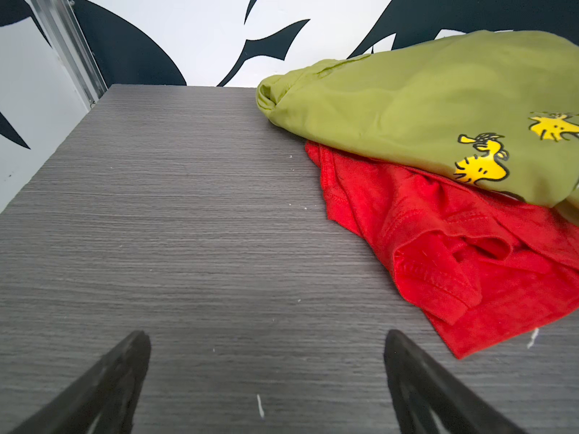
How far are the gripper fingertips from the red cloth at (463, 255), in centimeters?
About 17.2 cm from the red cloth at (463, 255).
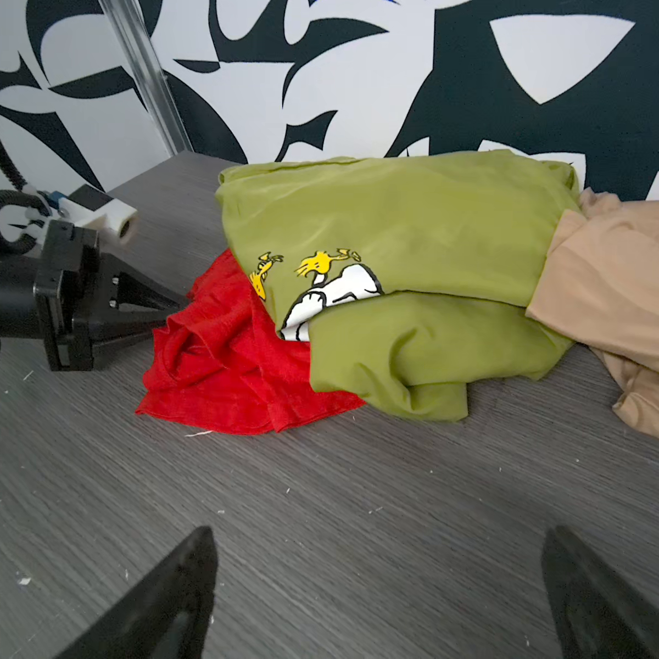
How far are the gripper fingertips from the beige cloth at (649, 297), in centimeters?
About 23.9 cm from the beige cloth at (649, 297).
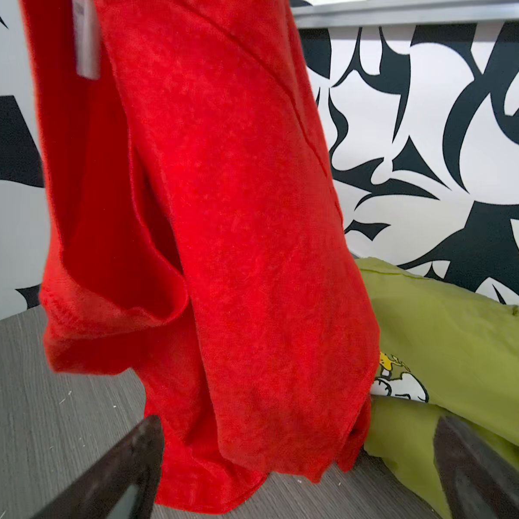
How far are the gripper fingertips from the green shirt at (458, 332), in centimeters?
About 34.8 cm from the green shirt at (458, 332).
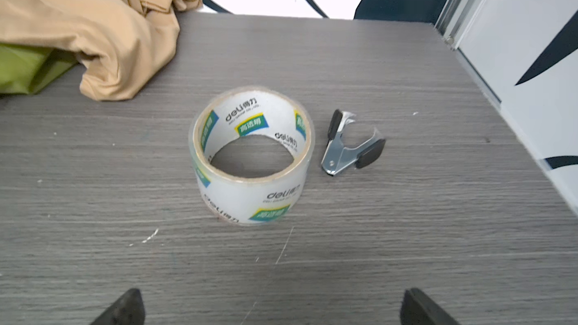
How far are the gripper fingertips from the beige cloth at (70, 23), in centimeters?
About 26.9 cm from the beige cloth at (70, 23).
